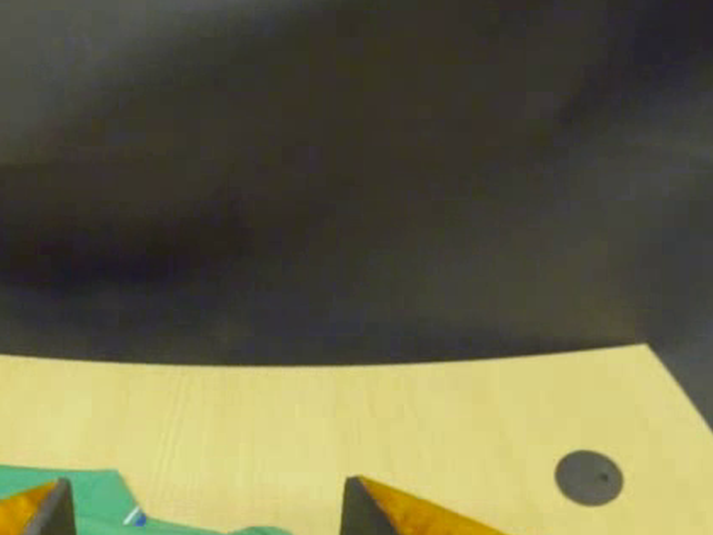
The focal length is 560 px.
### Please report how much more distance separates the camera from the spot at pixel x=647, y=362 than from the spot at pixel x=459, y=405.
5.7cm

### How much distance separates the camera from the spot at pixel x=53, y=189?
32.5cm

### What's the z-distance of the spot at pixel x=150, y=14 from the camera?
26.5cm

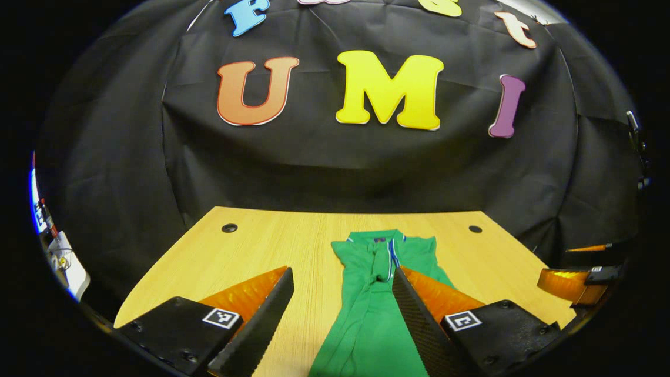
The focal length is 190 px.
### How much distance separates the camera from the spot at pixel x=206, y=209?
64.1cm

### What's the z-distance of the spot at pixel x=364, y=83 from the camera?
46.2cm

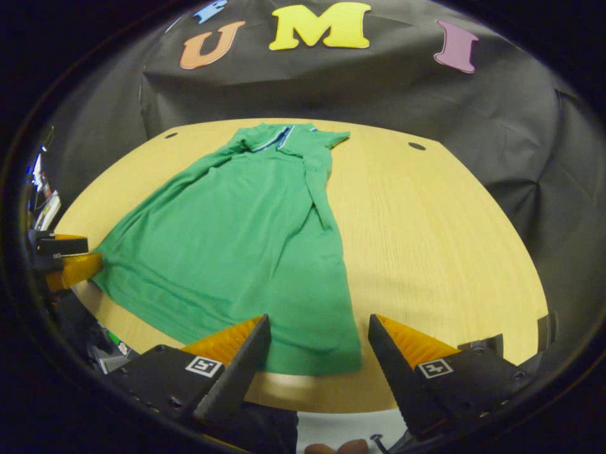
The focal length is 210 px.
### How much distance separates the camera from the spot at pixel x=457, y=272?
18.5cm

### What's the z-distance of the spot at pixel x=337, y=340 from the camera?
14.3cm

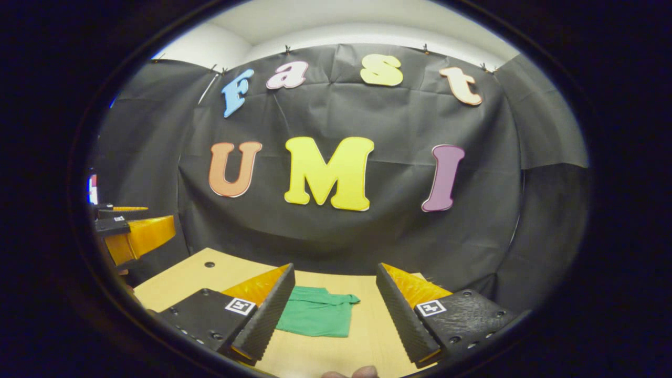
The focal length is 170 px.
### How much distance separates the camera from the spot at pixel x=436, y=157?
56.7cm

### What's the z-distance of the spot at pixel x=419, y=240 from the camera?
63.6cm

